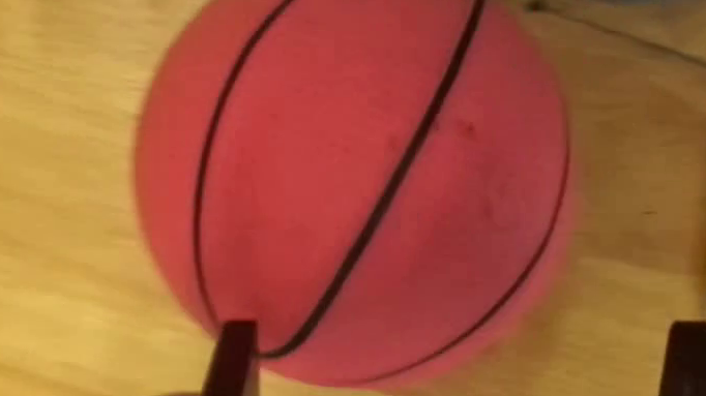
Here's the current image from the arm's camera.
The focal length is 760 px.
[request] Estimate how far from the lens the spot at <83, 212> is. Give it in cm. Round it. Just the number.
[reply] 28
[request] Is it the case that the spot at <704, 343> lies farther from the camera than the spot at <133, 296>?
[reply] no
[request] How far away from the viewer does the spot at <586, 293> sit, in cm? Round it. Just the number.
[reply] 28
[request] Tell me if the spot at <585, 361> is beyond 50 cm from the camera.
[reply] no
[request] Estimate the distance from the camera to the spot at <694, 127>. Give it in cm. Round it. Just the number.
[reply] 27
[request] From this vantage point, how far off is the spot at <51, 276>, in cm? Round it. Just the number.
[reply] 29
